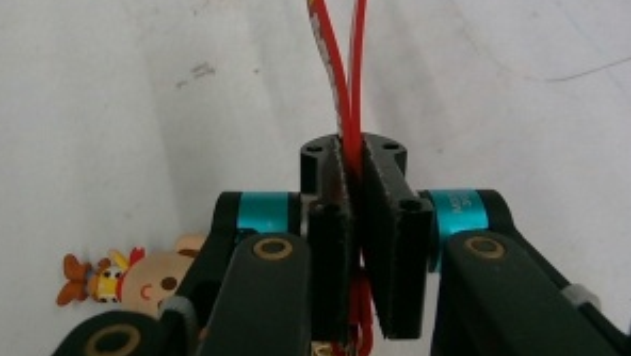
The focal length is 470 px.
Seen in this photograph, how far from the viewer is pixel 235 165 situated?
0.538 ft

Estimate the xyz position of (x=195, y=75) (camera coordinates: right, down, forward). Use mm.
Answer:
(-46, -39, 174)

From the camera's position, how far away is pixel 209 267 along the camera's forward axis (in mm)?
76

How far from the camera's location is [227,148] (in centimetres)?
16.6

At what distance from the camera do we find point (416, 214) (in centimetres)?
7.7

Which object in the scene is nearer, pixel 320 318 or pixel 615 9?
pixel 320 318

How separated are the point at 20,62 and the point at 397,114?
15.1cm

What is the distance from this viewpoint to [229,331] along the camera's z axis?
0.055m

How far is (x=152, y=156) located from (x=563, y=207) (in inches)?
5.60

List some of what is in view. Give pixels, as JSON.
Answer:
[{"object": "red strap", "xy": [340, 20]}]

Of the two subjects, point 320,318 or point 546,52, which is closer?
point 320,318

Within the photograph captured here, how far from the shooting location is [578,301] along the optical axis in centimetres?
6.5

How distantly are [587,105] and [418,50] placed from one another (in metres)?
0.061

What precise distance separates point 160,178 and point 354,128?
0.090 meters

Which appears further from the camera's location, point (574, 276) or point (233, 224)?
point (574, 276)

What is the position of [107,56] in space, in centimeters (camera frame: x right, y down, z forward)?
(-8.2, -4.8, 17.8)

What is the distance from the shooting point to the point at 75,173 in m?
0.166

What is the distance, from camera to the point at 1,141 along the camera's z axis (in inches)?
6.75
